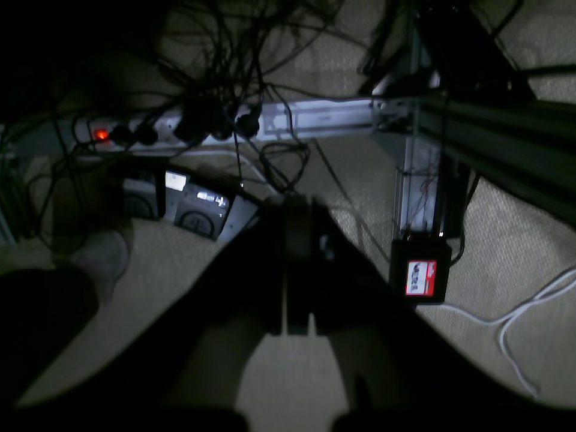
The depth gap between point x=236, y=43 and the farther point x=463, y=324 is 0.230 m.
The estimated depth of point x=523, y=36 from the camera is 0.555 m.
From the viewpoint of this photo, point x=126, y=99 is 0.581 m away.
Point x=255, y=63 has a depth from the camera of 0.546 m.
